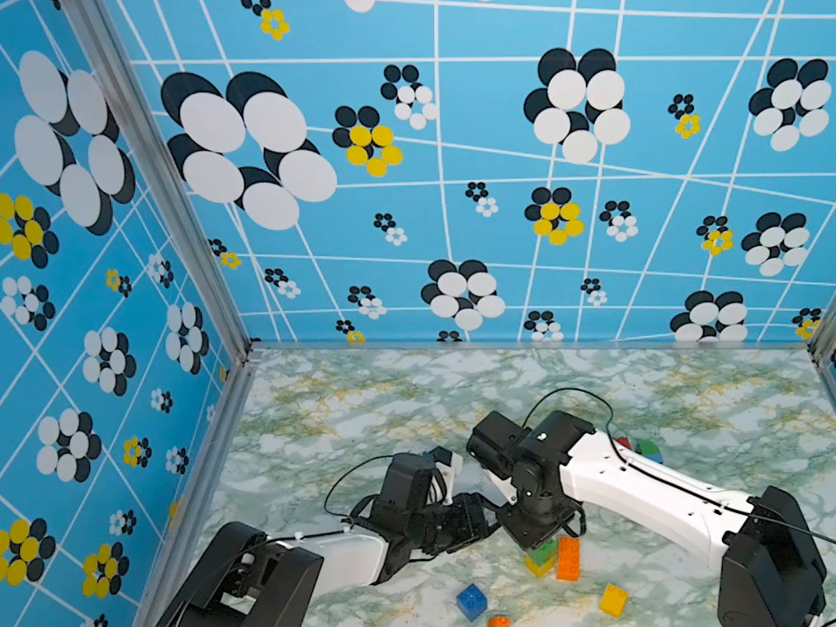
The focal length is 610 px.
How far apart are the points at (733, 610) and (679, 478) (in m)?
0.12
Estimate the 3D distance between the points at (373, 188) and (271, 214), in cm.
18.5
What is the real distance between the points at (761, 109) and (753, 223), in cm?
20.3
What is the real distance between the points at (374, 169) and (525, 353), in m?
0.45
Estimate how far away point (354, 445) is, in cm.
108.3
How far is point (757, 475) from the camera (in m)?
1.03
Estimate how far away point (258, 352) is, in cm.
124.3
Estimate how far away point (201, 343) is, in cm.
113.6
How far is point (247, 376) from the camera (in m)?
1.21
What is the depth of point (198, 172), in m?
0.98
